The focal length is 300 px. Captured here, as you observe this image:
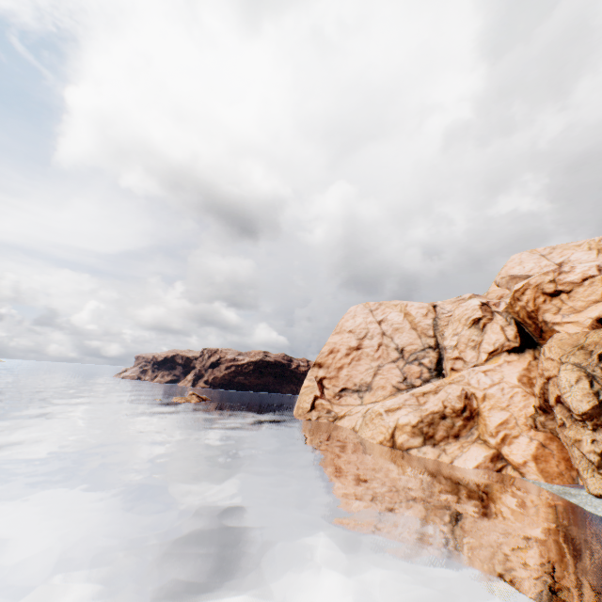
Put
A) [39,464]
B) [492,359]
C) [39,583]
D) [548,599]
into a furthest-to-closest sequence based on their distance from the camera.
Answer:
[492,359]
[39,464]
[548,599]
[39,583]

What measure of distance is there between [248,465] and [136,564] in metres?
14.9

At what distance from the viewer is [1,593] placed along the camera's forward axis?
10914 mm

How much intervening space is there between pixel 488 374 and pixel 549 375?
31.3ft

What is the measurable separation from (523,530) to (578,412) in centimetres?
1213

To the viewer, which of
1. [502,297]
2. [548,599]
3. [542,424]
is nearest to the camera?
[548,599]

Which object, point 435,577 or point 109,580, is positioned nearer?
point 109,580

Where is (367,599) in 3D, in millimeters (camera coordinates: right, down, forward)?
(2616, 11782, 11875)

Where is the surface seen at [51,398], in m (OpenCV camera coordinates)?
(-49.39, 19.25, 59.53)

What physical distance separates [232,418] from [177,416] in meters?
9.03

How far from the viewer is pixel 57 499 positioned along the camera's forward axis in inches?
716

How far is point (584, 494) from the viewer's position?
2475 centimetres

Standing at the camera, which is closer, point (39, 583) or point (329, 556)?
point (39, 583)

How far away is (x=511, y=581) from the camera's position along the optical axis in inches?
535

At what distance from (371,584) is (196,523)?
9599 millimetres

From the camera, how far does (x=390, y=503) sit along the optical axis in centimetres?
2105

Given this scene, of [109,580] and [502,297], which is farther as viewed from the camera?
[502,297]

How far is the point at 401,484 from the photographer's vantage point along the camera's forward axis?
82.1ft

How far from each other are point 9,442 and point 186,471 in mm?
19225

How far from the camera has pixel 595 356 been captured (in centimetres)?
2727

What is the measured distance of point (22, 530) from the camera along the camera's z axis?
14.8 m

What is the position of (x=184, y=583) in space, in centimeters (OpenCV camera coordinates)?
(-464, 1129, 1202)

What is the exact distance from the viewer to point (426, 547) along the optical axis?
1585cm
